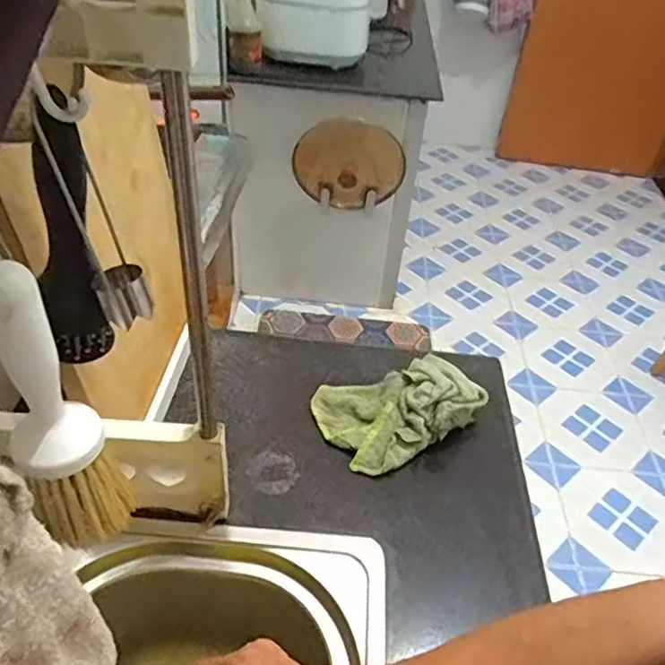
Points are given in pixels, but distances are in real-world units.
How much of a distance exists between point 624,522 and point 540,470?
233 mm

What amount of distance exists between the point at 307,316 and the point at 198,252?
166.7cm

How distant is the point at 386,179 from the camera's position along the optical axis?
1839 millimetres

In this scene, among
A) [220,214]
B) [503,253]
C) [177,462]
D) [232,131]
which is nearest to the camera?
[177,462]

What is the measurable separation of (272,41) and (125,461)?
1493mm

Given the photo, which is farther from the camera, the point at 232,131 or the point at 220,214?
the point at 232,131

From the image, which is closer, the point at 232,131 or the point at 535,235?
the point at 232,131

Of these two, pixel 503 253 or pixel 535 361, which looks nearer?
pixel 535 361

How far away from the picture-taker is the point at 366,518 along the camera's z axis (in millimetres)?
623

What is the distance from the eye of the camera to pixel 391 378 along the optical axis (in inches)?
28.36

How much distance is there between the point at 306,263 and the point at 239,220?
0.274 metres

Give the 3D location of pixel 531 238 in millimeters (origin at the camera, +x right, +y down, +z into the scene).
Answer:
(848, -400, 2579)

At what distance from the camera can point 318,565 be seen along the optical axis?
573 millimetres

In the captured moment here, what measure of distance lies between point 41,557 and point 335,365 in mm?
515

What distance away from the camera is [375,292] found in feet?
7.065

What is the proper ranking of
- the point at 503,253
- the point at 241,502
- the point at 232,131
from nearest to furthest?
the point at 241,502
the point at 232,131
the point at 503,253

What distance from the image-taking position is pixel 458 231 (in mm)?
2620

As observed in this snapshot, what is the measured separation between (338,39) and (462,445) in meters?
1.477

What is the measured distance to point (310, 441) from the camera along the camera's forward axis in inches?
27.09

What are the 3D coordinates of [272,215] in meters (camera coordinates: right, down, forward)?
(-0.196, -0.378, 1.951)

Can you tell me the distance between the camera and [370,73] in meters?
2.227

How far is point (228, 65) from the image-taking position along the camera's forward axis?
1666 mm

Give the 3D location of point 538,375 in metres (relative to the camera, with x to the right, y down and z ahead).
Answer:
(0.660, 0.139, 1.936)
